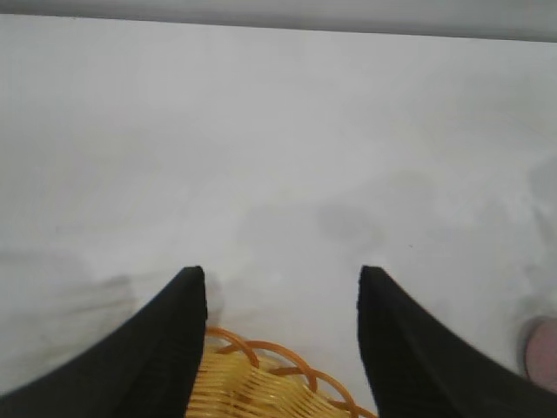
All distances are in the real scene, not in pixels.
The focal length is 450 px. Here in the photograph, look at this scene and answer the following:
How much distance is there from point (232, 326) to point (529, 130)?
333mm

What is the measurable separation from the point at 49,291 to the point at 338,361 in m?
0.167

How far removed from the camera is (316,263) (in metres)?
0.293

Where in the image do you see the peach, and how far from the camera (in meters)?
(544, 353), 0.292 meters

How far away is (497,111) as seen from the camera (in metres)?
0.415

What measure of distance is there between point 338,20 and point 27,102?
26.9 centimetres

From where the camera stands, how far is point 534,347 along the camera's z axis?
29.9cm

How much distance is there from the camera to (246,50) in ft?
1.125

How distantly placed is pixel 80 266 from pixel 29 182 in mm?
55

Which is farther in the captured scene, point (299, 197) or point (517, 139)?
point (517, 139)

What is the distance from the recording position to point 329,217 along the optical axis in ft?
1.009

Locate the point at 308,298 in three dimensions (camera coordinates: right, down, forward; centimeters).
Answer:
(1.5, 6.3, 28.2)

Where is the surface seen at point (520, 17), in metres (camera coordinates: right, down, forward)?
(0.246, -0.187, 0.472)

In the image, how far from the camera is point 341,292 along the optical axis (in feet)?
0.957

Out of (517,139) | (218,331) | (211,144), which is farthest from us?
(517,139)

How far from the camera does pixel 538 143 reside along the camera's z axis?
41.8 cm

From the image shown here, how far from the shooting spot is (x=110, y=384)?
0.221ft

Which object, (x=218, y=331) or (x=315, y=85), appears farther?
(x=315, y=85)
